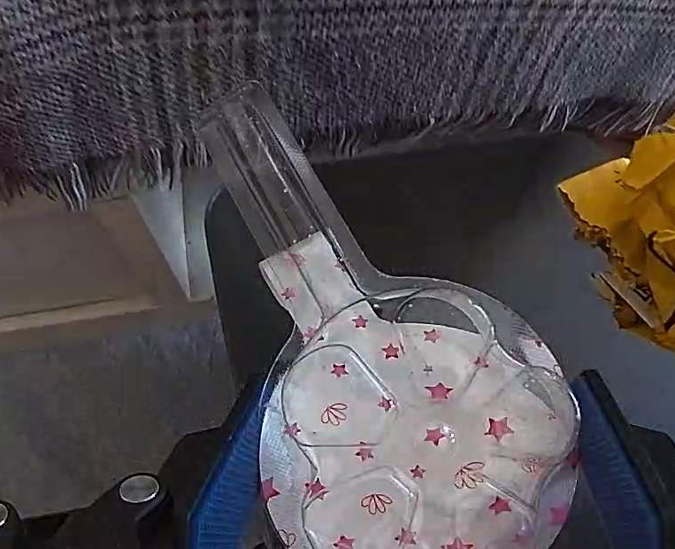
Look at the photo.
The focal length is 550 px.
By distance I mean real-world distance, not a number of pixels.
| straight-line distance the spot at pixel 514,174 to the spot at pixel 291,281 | 14 cm. |
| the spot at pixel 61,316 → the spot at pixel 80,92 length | 28 cm. |
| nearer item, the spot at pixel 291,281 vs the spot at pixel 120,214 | The spot at pixel 291,281. |
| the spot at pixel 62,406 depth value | 41 cm. |
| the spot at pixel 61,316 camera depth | 40 cm. |
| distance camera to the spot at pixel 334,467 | 11 cm. |
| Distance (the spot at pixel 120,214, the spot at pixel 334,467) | 22 cm. |
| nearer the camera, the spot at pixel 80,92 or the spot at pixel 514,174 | The spot at pixel 80,92. |
